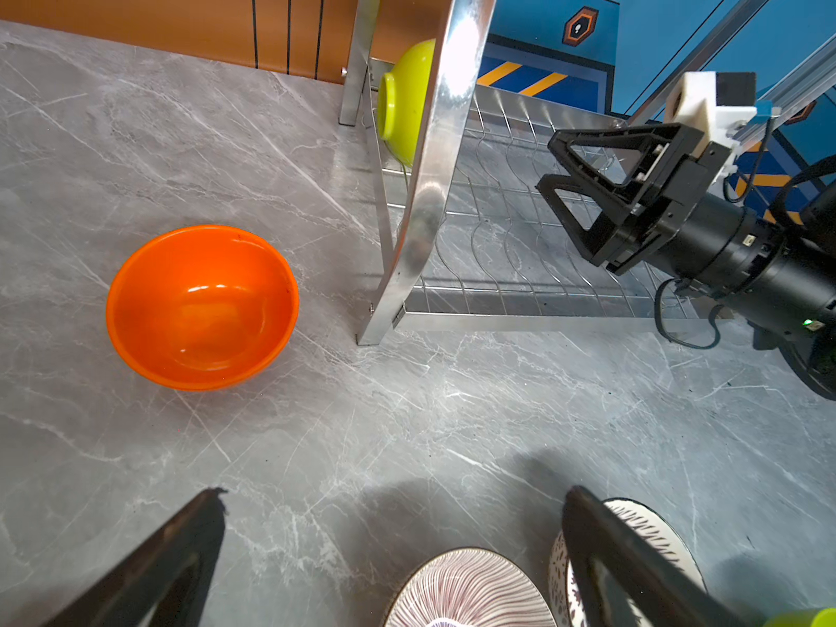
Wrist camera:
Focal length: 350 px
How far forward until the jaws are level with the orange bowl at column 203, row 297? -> 0.17 metres
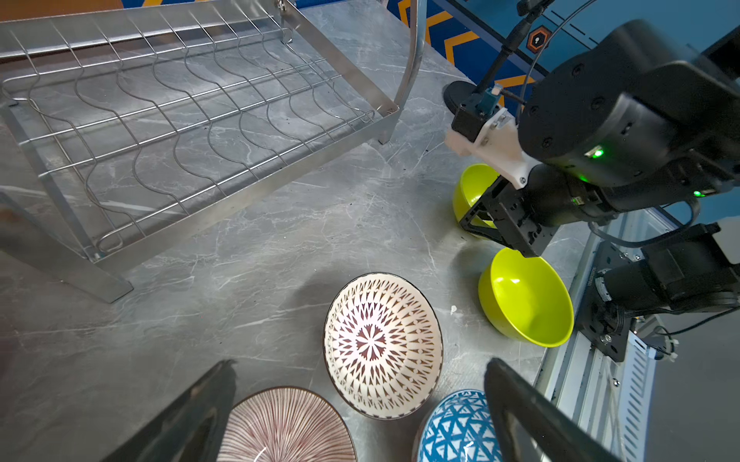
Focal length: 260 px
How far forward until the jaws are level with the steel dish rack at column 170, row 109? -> 0.31 metres
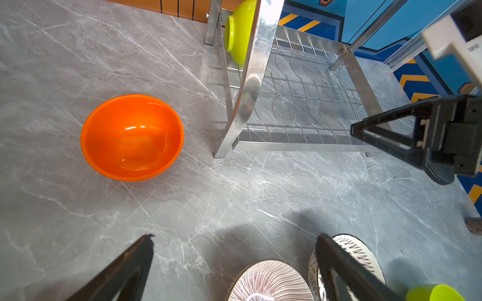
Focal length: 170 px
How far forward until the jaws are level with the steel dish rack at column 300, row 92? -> 0.38 metres
